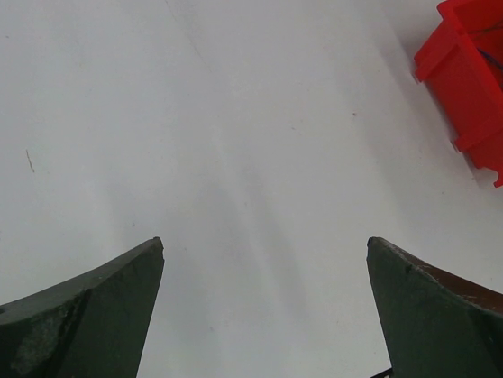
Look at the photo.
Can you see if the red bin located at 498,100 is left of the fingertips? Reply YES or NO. NO
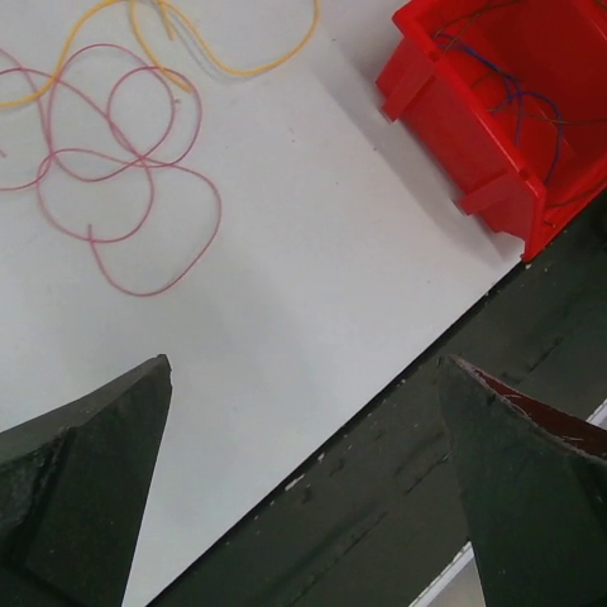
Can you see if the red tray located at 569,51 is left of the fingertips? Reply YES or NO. NO
